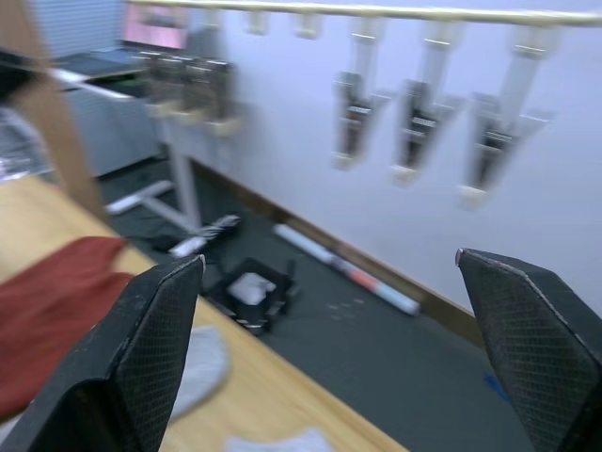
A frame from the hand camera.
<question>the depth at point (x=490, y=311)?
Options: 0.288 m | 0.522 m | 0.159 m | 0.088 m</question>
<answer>0.088 m</answer>
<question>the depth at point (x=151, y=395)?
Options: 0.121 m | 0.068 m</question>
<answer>0.068 m</answer>
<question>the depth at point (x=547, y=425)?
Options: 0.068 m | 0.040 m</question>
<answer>0.068 m</answer>
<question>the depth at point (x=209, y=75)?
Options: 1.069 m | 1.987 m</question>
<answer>1.069 m</answer>
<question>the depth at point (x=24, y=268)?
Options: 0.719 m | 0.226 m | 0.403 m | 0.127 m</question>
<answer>0.403 m</answer>
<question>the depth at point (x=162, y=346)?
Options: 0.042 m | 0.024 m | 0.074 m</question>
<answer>0.074 m</answer>
